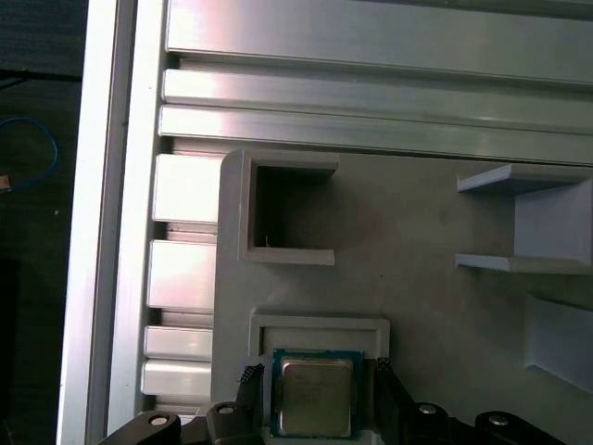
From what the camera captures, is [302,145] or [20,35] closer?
[302,145]

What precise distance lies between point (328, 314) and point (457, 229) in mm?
70

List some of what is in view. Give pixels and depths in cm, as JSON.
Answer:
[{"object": "grey tray", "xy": [417, 212], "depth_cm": 16.6}]

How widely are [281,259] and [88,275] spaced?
0.100 metres

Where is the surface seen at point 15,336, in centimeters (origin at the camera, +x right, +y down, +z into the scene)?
(-76.6, 29.9, 98.5)

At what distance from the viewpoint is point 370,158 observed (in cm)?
16.6

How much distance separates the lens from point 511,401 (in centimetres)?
16.6

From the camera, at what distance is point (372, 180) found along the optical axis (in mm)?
165

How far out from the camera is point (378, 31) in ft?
0.567

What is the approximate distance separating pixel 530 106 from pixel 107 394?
0.244 metres

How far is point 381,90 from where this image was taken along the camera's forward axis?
17.3 cm

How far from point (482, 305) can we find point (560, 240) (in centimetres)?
4.4

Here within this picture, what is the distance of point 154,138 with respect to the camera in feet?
0.556

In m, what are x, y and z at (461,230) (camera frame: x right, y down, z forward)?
(0.075, 0.002, 0.166)

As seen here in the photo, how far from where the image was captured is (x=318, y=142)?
17.1 centimetres

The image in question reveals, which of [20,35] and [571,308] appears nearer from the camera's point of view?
[571,308]

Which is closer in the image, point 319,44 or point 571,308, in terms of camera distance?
point 571,308

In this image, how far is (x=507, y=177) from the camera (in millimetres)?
131
